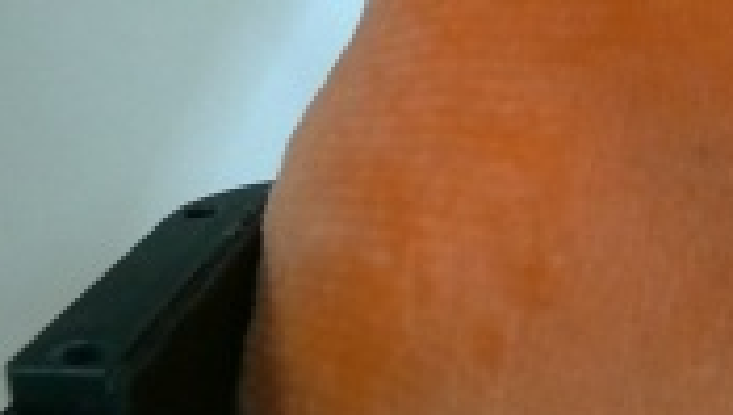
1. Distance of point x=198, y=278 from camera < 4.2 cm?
No.
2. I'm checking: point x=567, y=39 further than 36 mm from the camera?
Yes.
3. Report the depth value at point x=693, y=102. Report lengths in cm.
About 6.3 cm.
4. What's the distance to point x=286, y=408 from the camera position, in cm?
Maybe 7.6 cm.
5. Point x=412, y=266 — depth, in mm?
I'd estimate 68 mm.
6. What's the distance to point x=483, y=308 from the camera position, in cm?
It's roughly 6.5 cm from the lens.
